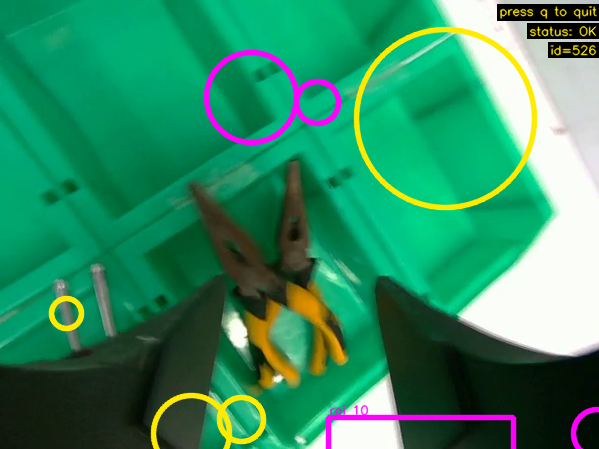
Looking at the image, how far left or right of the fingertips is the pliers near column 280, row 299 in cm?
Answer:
Left by 1.1 cm.
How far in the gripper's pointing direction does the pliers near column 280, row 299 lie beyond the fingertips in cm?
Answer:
2.9 cm.
